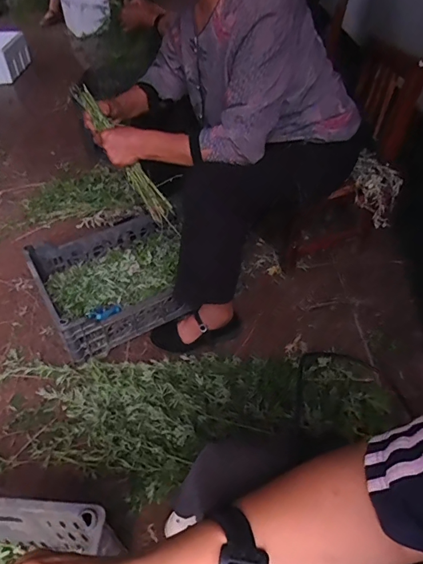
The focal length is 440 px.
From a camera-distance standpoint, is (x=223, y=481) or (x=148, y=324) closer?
(x=223, y=481)

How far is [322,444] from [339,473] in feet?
1.48

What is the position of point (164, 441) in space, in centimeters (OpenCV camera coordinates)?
(-8.8, 30.1, 81.9)

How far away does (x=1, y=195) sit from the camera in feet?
4.49

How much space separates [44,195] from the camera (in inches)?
52.66

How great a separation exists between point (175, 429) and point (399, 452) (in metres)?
0.57

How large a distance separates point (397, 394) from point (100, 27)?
1.81 metres

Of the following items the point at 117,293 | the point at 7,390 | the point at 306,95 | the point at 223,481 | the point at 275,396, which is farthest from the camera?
the point at 117,293

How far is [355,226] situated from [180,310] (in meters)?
0.45

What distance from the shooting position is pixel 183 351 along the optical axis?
1006mm

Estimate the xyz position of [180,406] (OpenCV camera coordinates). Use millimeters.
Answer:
(-62, 248, 865)

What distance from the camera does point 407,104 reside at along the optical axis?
746mm

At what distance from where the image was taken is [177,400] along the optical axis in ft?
2.87

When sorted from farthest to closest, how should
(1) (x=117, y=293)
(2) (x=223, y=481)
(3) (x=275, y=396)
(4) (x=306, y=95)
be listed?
1. (1) (x=117, y=293)
2. (3) (x=275, y=396)
3. (4) (x=306, y=95)
4. (2) (x=223, y=481)

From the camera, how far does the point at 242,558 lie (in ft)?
0.99

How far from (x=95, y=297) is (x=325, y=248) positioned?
571 millimetres

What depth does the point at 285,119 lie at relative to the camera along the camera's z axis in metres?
0.77

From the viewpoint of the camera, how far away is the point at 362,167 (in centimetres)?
85.9

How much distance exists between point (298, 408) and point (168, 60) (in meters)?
0.73

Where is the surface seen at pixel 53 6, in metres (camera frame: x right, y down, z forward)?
(-0.732, -1.275, 2.017)

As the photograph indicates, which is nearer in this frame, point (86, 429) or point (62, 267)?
point (86, 429)

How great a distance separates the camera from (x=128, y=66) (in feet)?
4.75

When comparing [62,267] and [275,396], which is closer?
[275,396]
